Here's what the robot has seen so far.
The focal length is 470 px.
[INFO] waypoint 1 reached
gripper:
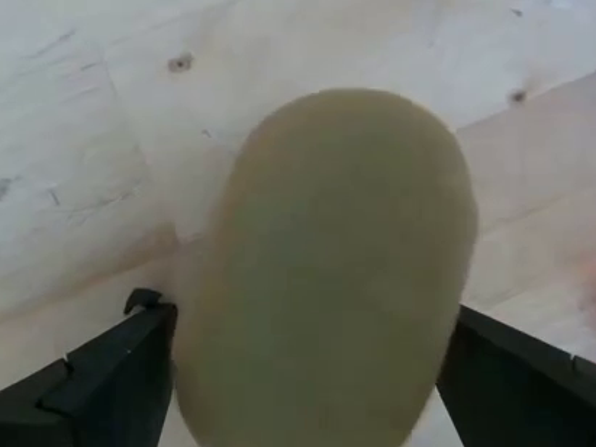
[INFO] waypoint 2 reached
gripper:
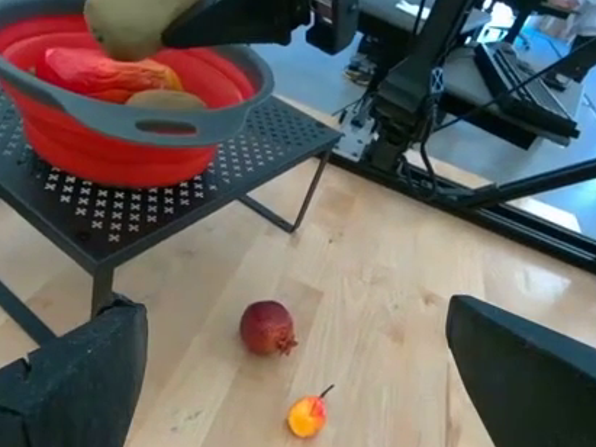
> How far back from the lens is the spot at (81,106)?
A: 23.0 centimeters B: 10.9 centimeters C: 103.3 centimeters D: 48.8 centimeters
A: 23.0 centimeters
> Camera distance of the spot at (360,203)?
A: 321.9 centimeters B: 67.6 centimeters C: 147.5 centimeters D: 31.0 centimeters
B: 67.6 centimeters
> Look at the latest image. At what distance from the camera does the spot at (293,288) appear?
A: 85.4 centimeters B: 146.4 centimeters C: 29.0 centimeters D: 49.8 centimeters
D: 49.8 centimeters
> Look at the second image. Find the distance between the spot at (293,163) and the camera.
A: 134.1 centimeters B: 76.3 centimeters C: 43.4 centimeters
C: 43.4 centimeters
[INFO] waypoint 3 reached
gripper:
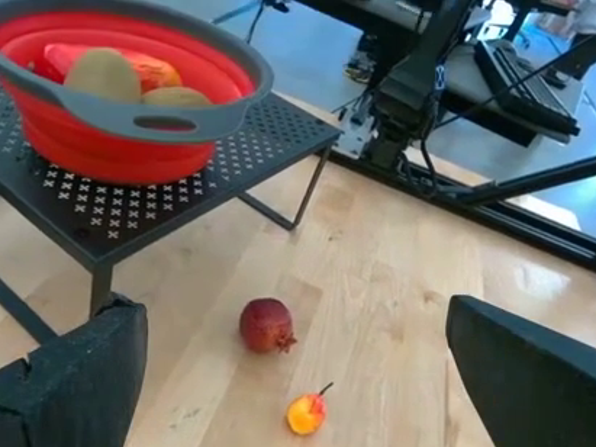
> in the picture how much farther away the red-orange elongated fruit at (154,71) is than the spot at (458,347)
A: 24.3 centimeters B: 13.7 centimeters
A: 24.3 centimeters
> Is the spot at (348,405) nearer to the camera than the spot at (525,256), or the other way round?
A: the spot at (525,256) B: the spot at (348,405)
B: the spot at (348,405)
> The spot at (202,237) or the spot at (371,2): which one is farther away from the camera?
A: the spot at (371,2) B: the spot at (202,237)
A: the spot at (371,2)
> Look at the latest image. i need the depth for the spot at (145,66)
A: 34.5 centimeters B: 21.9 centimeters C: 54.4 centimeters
A: 34.5 centimeters
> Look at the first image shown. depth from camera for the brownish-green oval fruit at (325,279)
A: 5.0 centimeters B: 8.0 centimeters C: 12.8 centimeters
B: 8.0 centimeters
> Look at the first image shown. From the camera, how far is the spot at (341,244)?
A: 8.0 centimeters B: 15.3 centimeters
A: 8.0 centimeters
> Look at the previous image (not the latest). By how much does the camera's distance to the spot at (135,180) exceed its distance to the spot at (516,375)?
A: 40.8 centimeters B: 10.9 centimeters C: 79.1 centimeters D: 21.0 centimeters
D: 21.0 centimeters
